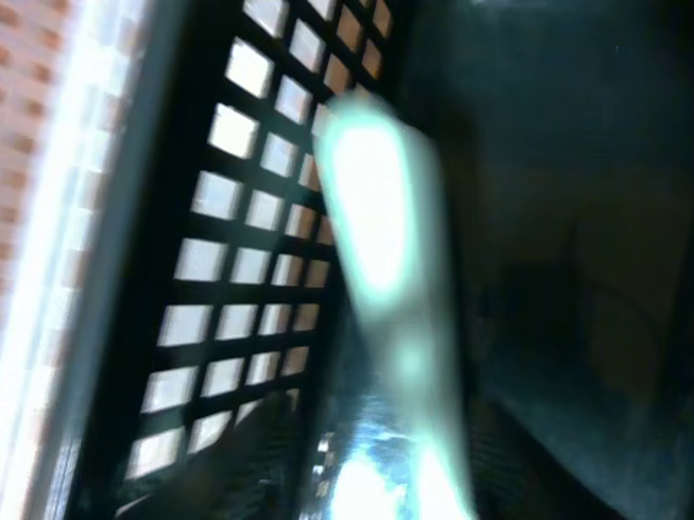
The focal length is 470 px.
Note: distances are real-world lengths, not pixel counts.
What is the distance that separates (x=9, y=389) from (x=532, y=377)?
18.9cm

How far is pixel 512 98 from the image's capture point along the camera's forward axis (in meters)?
0.133

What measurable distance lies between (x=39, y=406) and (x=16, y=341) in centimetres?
2.8

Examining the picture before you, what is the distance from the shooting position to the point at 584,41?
4.97 inches

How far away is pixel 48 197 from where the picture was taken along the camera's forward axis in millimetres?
182

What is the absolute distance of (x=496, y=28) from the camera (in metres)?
0.135

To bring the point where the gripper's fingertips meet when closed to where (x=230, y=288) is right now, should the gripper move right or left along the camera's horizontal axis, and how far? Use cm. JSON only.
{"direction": "left", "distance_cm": 3.0}

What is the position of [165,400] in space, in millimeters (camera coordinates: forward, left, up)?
(88, 33, -26)

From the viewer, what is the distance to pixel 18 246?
17.7 centimetres

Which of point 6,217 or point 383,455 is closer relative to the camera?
point 383,455

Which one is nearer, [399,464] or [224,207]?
[224,207]

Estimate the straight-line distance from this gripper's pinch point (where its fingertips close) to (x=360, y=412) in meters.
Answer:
0.049

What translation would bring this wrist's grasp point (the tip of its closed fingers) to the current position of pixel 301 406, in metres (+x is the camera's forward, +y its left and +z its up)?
(0.042, 0.020, -0.008)

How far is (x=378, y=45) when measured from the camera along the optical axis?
0.419 feet

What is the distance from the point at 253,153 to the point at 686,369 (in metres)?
0.117

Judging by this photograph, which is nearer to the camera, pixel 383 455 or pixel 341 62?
pixel 341 62

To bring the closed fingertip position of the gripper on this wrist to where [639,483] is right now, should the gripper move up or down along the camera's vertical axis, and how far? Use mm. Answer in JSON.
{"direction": "down", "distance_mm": 23}

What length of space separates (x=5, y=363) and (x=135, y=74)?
0.160m

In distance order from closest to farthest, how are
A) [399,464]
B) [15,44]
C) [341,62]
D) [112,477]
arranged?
[112,477]
[341,62]
[399,464]
[15,44]

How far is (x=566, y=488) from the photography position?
60mm

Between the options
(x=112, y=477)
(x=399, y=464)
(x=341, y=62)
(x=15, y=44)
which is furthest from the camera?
(x=15, y=44)

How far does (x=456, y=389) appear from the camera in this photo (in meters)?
0.126

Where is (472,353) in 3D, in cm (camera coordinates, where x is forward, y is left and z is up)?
(13.2, -3.6, -2.7)

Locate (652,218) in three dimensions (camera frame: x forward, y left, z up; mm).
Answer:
(118, -81, 11)

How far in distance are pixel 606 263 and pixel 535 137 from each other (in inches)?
1.58

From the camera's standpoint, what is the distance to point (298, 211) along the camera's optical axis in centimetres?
11.2

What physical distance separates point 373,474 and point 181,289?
0.088 m
